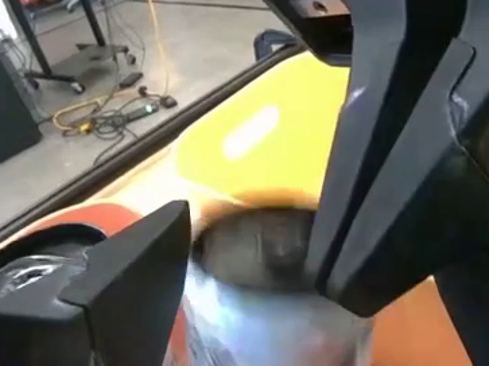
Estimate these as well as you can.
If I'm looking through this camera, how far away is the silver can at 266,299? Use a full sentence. The camera depth at the silver can at 266,299 is 9.8 centimeters.
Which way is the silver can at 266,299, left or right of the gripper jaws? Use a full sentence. For alignment with the silver can at 266,299, the direction of travel is left.
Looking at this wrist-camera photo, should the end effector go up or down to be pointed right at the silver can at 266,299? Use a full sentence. In the camera picture, the jaws need to travel toward the silver can at 266,299 by going down.
